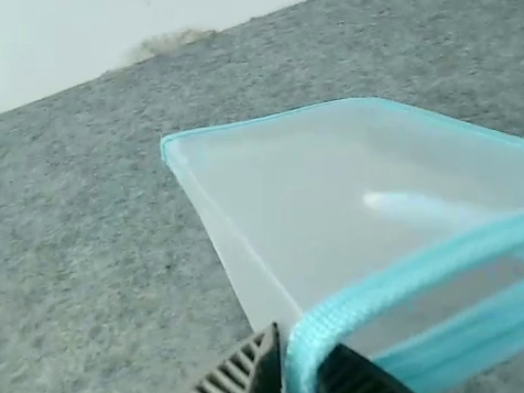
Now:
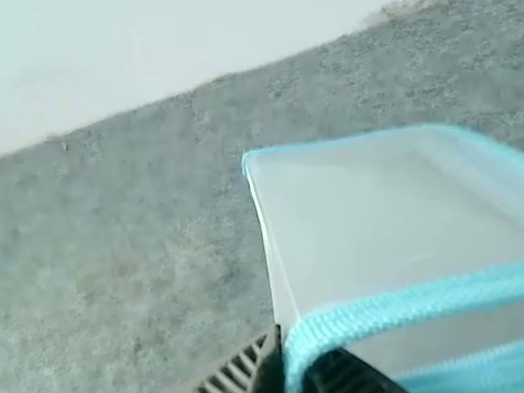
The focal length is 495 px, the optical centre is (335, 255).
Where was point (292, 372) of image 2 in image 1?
moved
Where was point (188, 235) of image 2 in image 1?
out of view
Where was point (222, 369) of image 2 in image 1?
on the gripper
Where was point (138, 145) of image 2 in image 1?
out of view
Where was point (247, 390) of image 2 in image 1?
on the gripper
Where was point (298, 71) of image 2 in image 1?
[57, 115]
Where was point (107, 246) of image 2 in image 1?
out of view
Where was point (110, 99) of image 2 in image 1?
out of view
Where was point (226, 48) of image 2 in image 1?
out of view
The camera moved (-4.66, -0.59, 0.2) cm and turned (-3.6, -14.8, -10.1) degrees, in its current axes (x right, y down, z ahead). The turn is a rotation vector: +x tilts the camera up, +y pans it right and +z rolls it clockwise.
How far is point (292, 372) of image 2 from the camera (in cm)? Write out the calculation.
In image 1: it moved, so can't triangulate
Estimated depth ≈ 11.5 cm
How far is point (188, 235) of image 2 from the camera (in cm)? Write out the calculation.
In image 1: out of view, so can't triangulate
Estimated depth ≈ 28.0 cm
